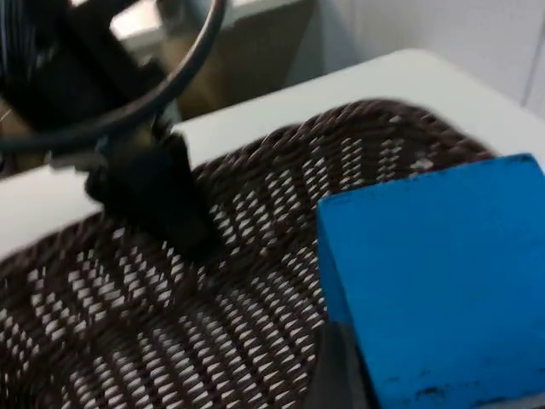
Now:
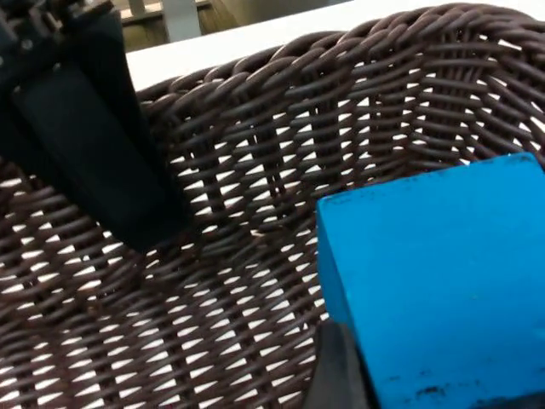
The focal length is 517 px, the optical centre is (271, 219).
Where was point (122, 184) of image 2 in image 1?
[182, 229]
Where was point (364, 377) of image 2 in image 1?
on the gripper
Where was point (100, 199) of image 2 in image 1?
[170, 239]
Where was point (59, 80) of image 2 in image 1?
[153, 173]
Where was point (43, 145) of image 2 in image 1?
[140, 209]
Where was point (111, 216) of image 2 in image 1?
[175, 249]
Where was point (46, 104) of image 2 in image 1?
[146, 186]
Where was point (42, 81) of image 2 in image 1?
[145, 174]
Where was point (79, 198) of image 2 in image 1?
[157, 240]
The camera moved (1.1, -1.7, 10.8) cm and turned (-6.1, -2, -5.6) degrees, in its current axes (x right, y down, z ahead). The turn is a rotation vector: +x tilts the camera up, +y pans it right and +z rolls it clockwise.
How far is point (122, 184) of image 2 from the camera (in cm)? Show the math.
In image 1: (182, 229)
Lens distortion: small
With the camera's turn undone = (182, 229) rotated by (6.1, 2, 5.6) degrees = (202, 166)
Parallax in x = 202 - 122 = 80 px
Pixels from centre = 202 - 271 = -69 px
Depth = (focal length * move right - pixels from centre * move ahead) / parallax = (517 * 1.1 - (-69) * 10.8) / 80 = (568.7 - (-745.2)) / 80 = 1313.9 / 80 = 16.4 cm
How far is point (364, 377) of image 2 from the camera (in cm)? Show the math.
In image 1: it moves with the camera, so can't triangulate
Depth ≈ 9.1 cm
